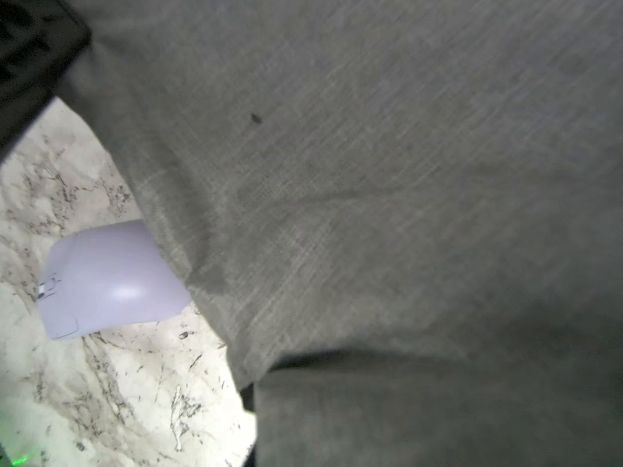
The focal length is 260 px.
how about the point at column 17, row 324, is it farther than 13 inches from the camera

No.

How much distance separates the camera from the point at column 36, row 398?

Close to 17.9 centimetres.

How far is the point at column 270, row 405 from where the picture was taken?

Close to 6.9 centimetres.

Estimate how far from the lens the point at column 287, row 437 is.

6.1 centimetres or so.

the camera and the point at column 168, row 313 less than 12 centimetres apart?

No.

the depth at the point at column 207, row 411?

Roughly 15.1 centimetres from the viewpoint.

